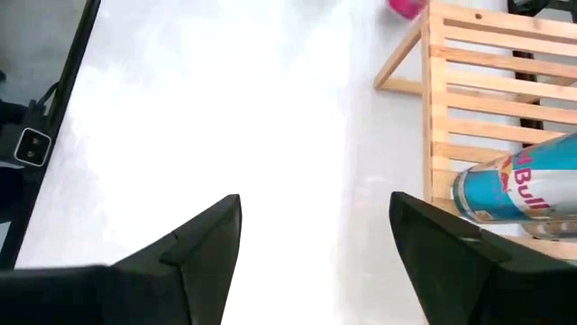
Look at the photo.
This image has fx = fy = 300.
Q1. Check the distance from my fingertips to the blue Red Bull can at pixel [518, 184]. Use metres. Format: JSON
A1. {"estimate_m": 0.165}

